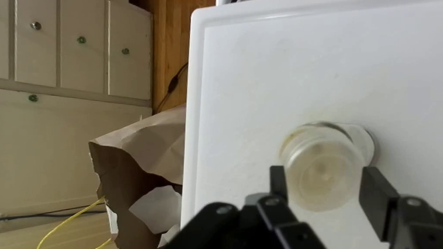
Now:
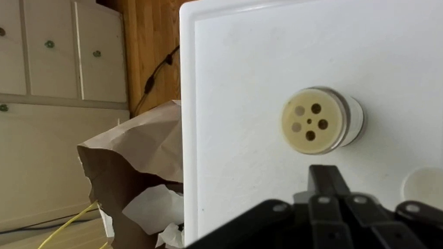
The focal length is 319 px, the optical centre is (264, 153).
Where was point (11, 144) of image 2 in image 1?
[38, 133]
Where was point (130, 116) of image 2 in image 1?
[151, 113]
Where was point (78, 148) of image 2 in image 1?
[90, 144]
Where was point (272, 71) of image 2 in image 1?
[277, 83]
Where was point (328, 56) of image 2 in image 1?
[334, 72]
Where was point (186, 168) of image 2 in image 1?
[186, 174]
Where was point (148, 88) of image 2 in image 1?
[171, 88]
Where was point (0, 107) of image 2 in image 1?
[30, 97]
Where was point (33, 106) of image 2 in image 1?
[60, 98]
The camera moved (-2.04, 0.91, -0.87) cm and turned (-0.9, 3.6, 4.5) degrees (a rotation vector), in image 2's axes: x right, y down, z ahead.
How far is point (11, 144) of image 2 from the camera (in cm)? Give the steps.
In image 1: (38, 133)
Lens distortion: small
Corrected for the turn = (38, 133) rotated by (0.9, -3.6, -4.5) degrees = (5, 146)
Parallax in x = 5 − 11 = -6 px, too small to triangulate
Depth ≈ 124.9 cm
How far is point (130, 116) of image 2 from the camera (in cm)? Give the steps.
In image 1: (151, 113)
Lens distortion: small
Corrected for the turn = (151, 113) rotated by (0.9, -3.6, -4.5) degrees = (125, 117)
Parallax in x = 125 − 130 = -5 px, too small to triangulate
Depth ≈ 179.2 cm
